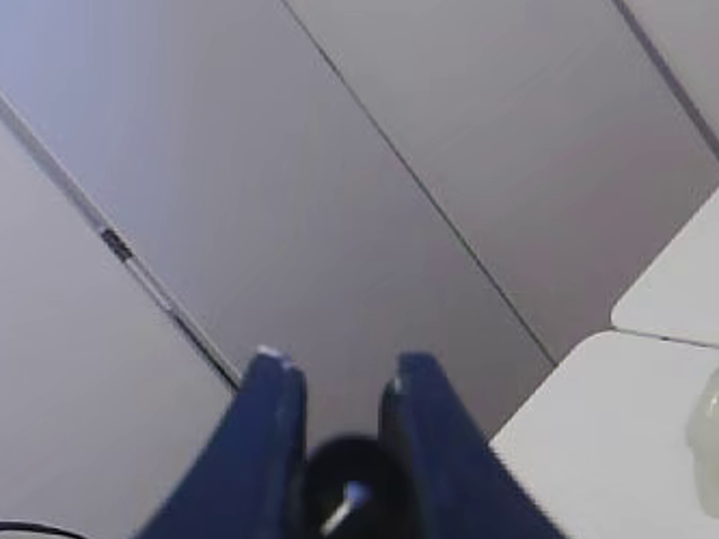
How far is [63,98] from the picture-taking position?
1.289m

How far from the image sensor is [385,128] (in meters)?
1.515

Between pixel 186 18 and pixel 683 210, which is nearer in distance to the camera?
pixel 186 18

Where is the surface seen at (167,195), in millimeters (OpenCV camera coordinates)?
(-247, -96, 1356)

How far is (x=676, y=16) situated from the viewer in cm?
154.4

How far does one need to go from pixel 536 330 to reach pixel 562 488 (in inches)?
32.27

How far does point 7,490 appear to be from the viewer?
1336mm

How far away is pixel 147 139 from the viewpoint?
1.342 meters

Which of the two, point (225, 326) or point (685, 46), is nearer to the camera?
point (225, 326)

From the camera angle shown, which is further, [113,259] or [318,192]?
[318,192]

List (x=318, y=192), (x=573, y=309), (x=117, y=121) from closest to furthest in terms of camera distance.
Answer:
(x=117, y=121) < (x=318, y=192) < (x=573, y=309)

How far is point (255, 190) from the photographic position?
1.418 m

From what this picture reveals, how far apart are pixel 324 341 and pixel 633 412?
0.674 m

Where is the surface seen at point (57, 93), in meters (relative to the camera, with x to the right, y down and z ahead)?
(-0.372, -0.216, 1.287)

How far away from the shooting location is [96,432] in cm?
135.7

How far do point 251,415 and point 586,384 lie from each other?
2.801 ft

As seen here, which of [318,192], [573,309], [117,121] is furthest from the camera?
[573,309]

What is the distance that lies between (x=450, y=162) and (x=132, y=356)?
53.9 cm

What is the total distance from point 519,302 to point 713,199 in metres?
0.606

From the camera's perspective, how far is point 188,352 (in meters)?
1.384

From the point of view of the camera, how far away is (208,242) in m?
1.387

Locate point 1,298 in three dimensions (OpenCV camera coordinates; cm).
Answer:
(-43.4, 3.4, 129.2)

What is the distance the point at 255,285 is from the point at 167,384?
17.1 centimetres
